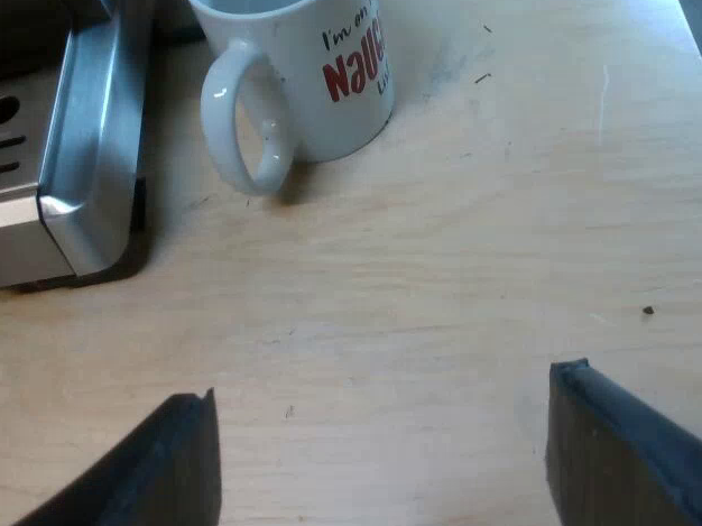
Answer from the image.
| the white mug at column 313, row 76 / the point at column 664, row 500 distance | 10.4 in |
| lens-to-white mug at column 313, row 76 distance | 12.2 in |
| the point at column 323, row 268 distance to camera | 12.9 in |
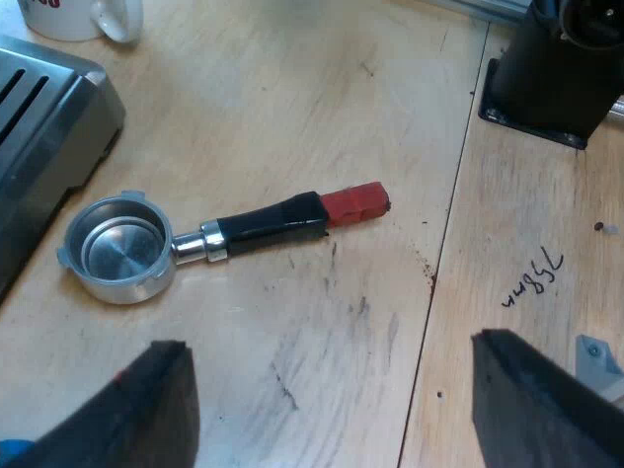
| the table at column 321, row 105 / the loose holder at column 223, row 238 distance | 6.6 in |
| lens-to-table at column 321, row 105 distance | 19.3 in |
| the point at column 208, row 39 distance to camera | 20.3 in |
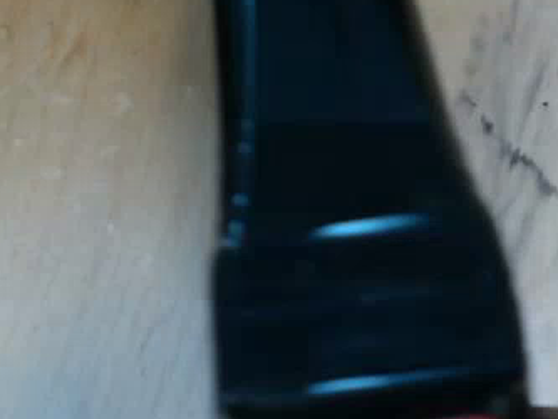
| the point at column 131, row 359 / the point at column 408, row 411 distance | 5.2 in |
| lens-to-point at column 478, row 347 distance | 3.4 in |
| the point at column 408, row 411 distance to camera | 3.4 in |
